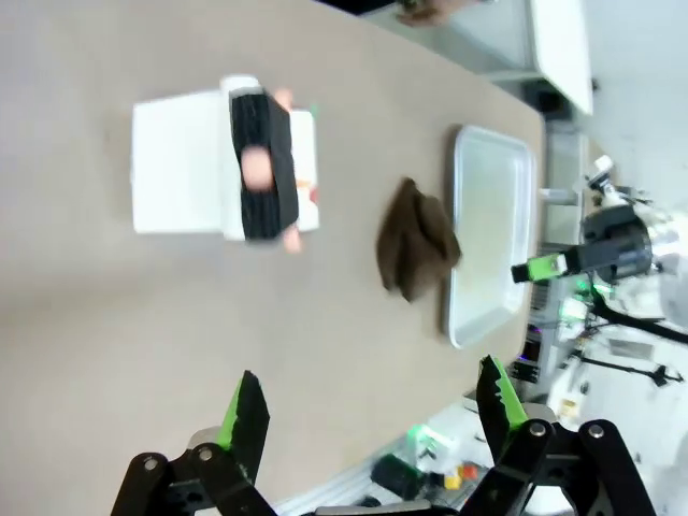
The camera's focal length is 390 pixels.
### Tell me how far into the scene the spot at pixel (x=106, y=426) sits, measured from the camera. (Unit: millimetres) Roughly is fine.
274

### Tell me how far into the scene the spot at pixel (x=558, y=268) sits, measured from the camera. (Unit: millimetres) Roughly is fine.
389

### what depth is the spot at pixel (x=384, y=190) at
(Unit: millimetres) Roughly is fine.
467

